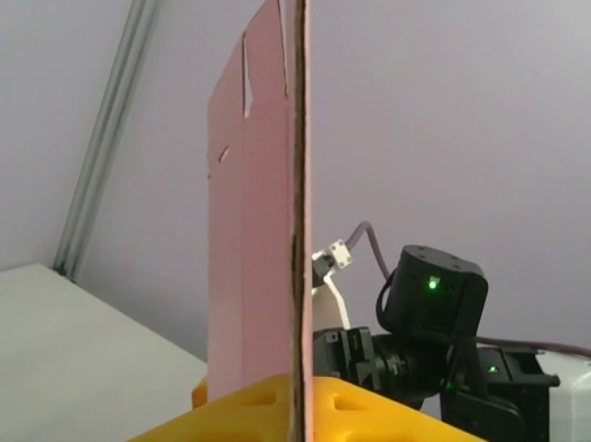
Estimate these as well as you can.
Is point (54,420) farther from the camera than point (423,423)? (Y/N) Y
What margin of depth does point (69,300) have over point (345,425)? Approximately 73.9 cm
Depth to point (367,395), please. Approximately 8.2 cm
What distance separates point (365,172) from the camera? Approximately 77.2 cm
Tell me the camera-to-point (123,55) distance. Approximately 84.1 cm
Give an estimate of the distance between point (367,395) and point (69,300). Approximately 82.6 cm
